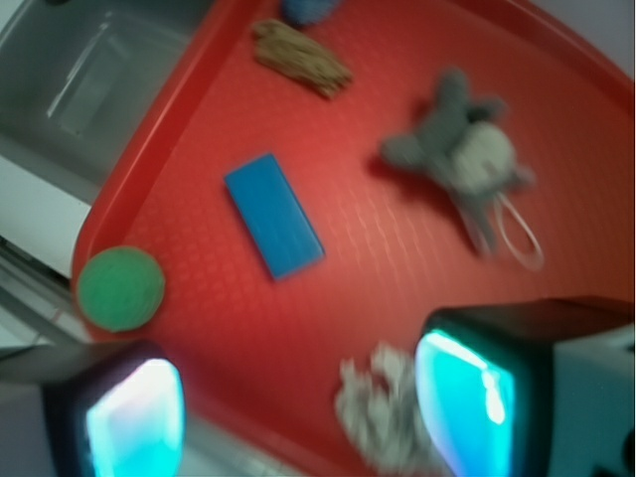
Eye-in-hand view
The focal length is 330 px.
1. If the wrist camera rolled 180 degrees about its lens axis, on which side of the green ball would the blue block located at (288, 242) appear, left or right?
left
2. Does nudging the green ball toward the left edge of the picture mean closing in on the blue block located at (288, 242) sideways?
no
